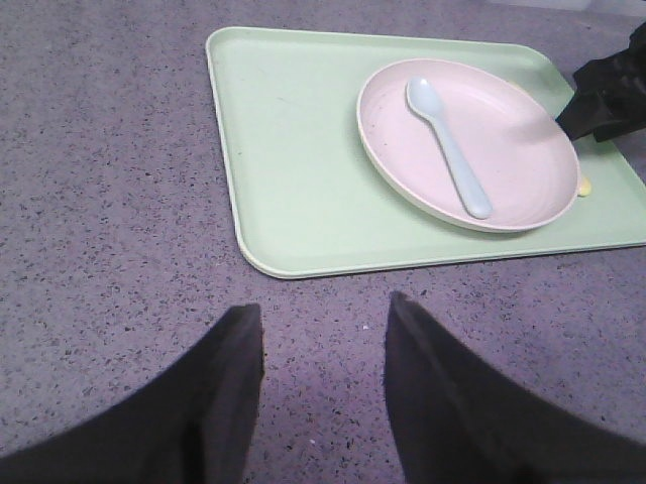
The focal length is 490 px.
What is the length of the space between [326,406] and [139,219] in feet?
0.56

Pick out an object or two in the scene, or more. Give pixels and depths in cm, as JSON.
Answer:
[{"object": "pale blue spoon", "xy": [449, 146], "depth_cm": 42.6}]

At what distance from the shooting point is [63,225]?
0.32 meters

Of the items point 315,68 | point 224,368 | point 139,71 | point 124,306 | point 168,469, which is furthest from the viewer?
point 315,68

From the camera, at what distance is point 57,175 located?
1.107 feet

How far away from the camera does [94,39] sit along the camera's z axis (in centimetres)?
42.6

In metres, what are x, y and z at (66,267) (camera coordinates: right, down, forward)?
(-0.155, 0.029, 0.301)

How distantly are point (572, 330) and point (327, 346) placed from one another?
183mm

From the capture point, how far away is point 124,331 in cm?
28.6

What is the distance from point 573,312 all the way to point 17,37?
0.49 meters

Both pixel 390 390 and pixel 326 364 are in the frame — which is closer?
pixel 390 390

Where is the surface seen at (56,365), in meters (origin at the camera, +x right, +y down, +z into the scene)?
(-0.143, 0.078, 0.267)

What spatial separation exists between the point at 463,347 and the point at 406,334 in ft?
0.04

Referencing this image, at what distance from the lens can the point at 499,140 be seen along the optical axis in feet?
1.51

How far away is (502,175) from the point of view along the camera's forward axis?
431mm

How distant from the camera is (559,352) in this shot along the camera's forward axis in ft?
1.13

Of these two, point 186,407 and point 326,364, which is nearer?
point 186,407

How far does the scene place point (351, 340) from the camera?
315mm
